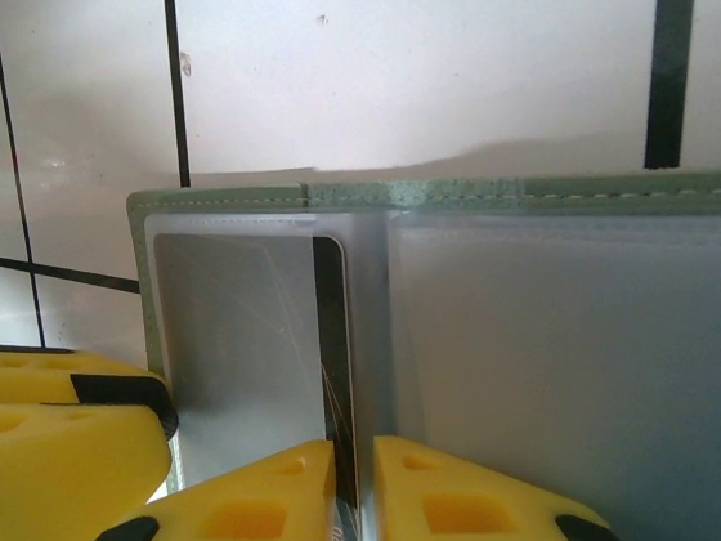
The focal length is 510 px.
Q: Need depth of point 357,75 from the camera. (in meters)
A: 0.090 m
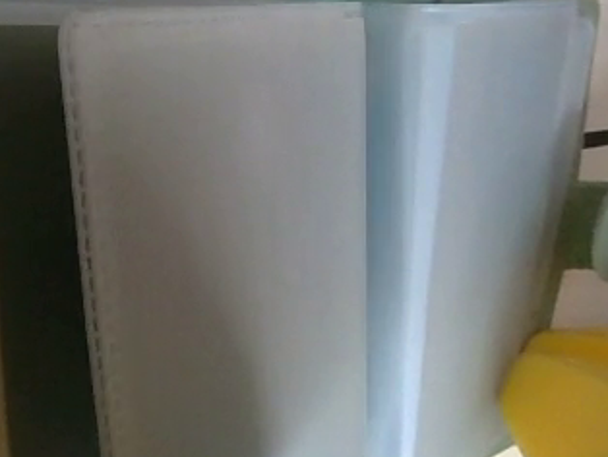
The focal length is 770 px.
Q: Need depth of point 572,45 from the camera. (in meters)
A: 0.160 m
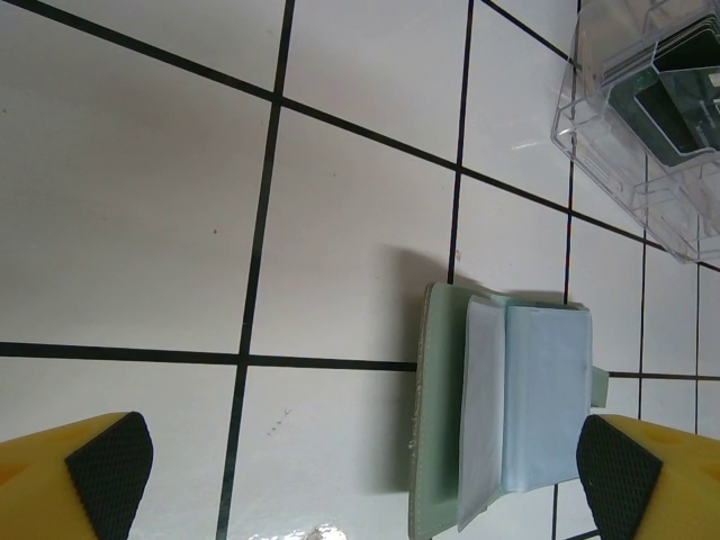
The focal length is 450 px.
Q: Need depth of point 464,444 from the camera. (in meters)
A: 0.191 m
